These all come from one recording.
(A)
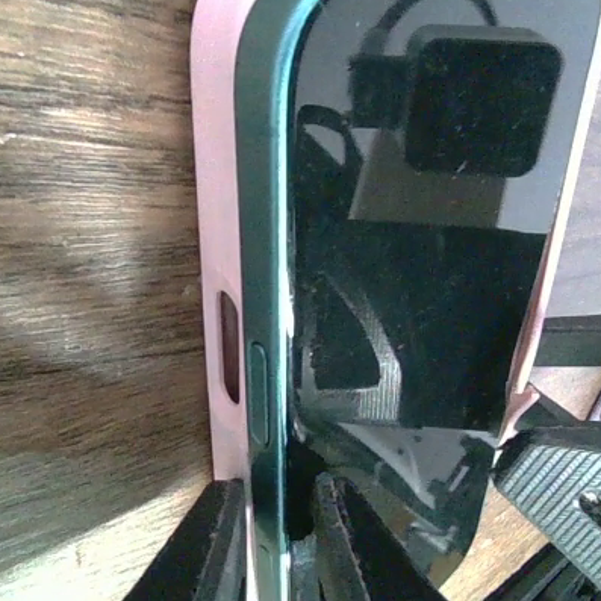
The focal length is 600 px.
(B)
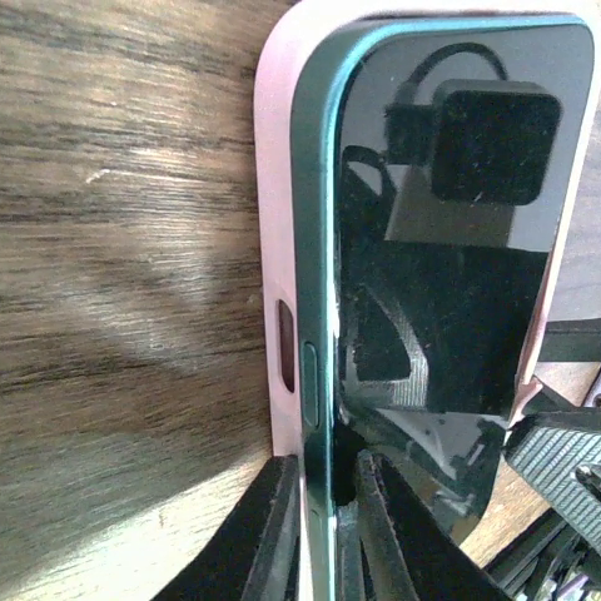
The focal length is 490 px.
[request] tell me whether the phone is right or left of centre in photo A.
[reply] right
